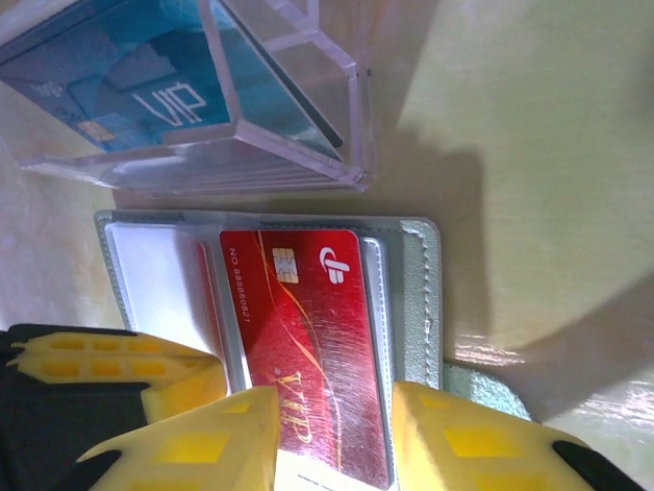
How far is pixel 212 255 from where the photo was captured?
0.14m

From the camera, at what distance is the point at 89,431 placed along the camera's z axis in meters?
0.11

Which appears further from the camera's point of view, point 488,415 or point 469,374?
point 469,374

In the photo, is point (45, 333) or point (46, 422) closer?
point (46, 422)

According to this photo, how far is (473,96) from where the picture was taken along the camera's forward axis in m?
0.09

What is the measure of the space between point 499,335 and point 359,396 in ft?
0.15

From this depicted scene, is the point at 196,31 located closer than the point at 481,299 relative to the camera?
Yes

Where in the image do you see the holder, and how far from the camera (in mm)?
(419, 296), 105 mm

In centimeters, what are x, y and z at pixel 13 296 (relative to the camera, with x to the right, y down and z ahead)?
(-23.6, 3.8, 30.1)

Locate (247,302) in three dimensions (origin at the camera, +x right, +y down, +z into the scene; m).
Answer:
(-0.027, 0.019, 0.137)

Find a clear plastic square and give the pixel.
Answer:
(200, 88)

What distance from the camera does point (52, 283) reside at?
0.25 m

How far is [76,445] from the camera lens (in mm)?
105

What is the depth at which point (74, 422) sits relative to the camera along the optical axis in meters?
0.10

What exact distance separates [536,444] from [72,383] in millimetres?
111

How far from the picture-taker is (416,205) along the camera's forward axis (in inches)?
4.10

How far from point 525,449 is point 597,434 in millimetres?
48

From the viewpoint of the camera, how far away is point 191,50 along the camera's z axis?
0.08 meters

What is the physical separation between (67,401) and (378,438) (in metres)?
0.09
